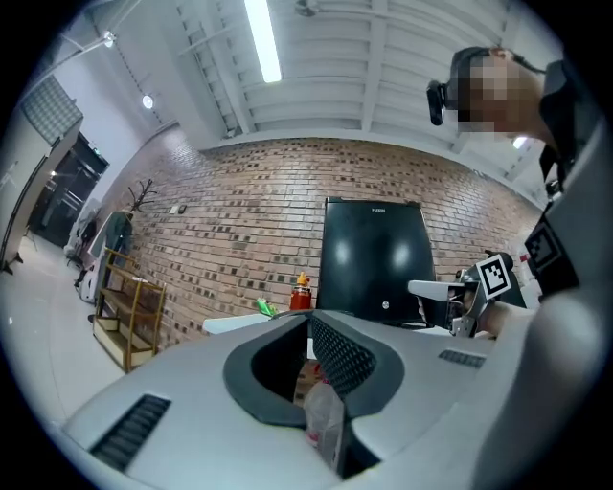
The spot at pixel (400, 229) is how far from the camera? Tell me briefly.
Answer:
Along the camera's viewing axis, the spot at pixel (400, 229) is 47.7cm out.
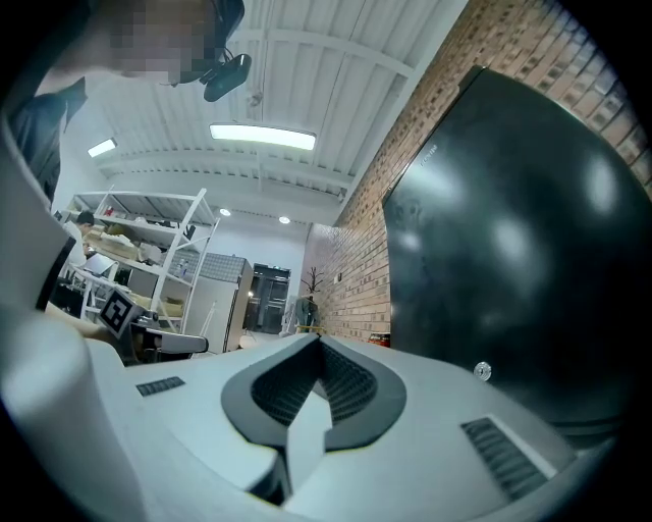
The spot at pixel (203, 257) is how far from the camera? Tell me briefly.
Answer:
Along the camera's viewing axis, the spot at pixel (203, 257) is 163.2cm out.
